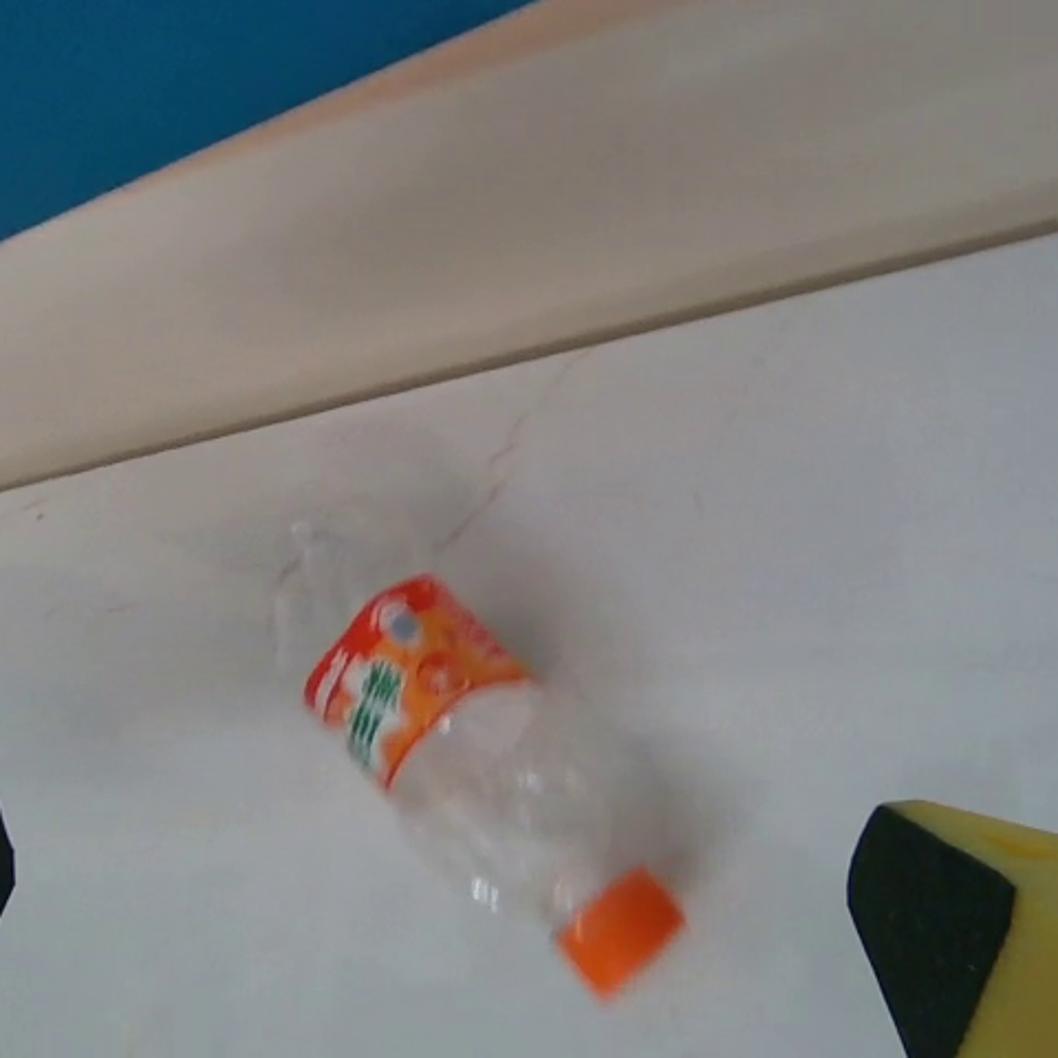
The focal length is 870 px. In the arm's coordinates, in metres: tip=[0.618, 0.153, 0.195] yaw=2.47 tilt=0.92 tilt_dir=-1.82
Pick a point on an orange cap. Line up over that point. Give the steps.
Orange cap: pixel (620, 931)
Spot straight below the gripper: (724, 841)
Offset right in the picture ~ -0.019 m
Offset up in the picture ~ -0.021 m
Picture right, in the arm's axes = (cos(yaw), sin(yaw)) = (cos(2.47), sin(2.47)) = (-0.783, 0.622)
Picture up, in the arm's axes = (-sin(yaw), cos(yaw)) = (-0.622, -0.783)
Move = offset right * picture right + offset up * picture up = -0.019 * (-0.783, 0.622) + (-0.021) * (-0.622, -0.783) = (0.028, 0.005) m
New position = tip + move = (0.618, 0.153) + (0.028, 0.005) = (0.646, 0.158) m
Length of the move = sqrt(0.028**2 + 0.005**2) = 0.028 m
Already lined up (within 0.02 m)? 0.028 >= 0.02, so no
